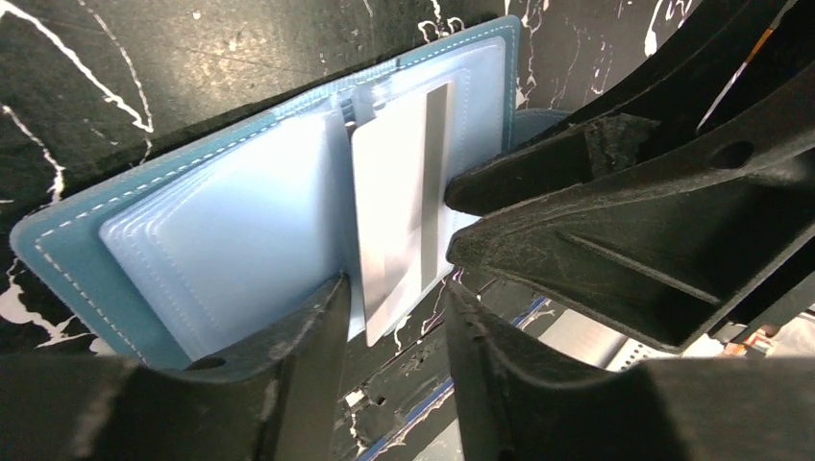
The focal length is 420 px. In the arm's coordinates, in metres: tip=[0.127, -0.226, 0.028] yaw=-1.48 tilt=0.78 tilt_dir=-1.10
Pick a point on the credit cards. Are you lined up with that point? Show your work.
Credit cards: pixel (393, 192)
Where the gripper would land, going straight down: (383, 276)
Error right in the picture: about 0.006 m
Error up in the picture: about 0.033 m
Picture right, in the arm's axes = (cos(yaw), sin(yaw)) = (cos(-1.48), sin(-1.48)) = (0.091, -0.996)
Picture up, in the arm's axes = (-sin(yaw), cos(yaw)) = (0.996, 0.091)
Move = error right * picture right + error up * picture up = 0.006 * (0.091, -0.996) + 0.033 * (0.996, 0.091) = (0.033, -0.003) m
New position = tip + move = (0.127, -0.226) + (0.033, -0.003) = (0.160, -0.229) m
Distance to move = sqrt(0.033^2 + (-0.003)^2) = 0.033 m
Lined up (within 0.02 m)? 0.033 >= 0.02, so no
